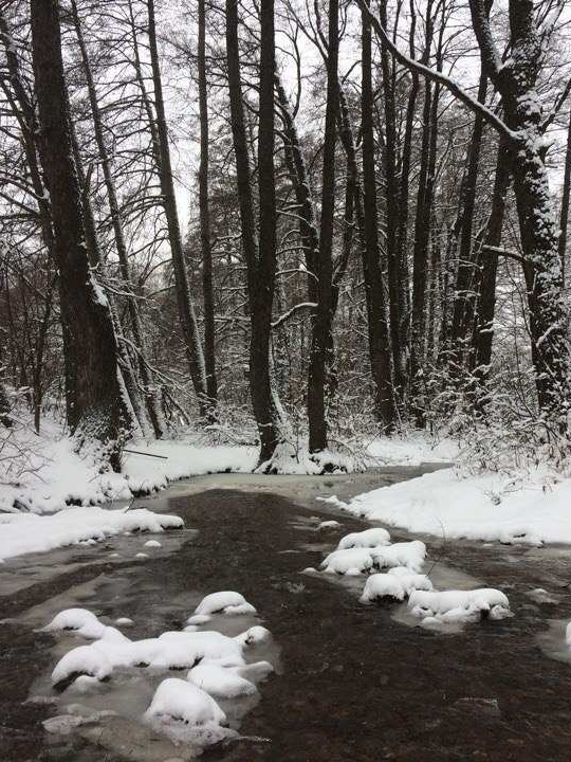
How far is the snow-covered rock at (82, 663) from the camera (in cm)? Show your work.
Edge pixels: (51, 673), (113, 665)
Physical size ≈ 29.1 cm
Size in pixels = √((113 − 51)² + (673 − 665)²) = 63 px
Focal length ≈ 580 px
Depth = focal length × physical size / size in pixels = 580 × 29.1 / 63 = 267.9 cm
